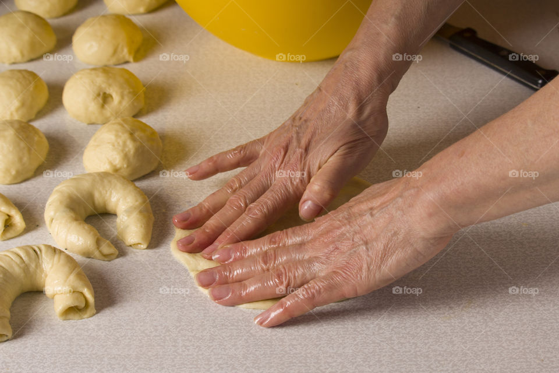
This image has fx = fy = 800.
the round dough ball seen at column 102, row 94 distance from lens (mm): 640
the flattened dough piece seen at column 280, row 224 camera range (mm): 560
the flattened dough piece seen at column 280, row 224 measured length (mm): 140
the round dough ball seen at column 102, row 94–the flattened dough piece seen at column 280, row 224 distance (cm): 19
